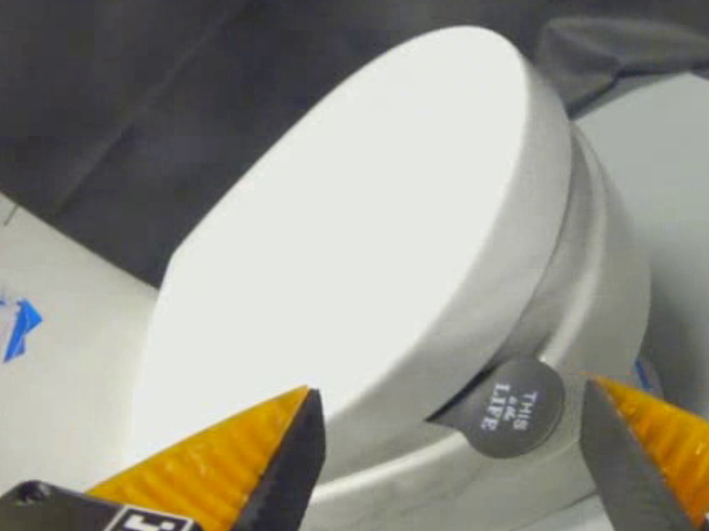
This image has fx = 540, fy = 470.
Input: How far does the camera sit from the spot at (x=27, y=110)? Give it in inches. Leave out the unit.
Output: 32.3
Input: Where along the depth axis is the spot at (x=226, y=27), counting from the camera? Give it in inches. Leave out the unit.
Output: 31.4
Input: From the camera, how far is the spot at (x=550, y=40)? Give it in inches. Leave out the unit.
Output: 32.2
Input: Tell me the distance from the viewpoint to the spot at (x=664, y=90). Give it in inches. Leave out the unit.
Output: 27.5
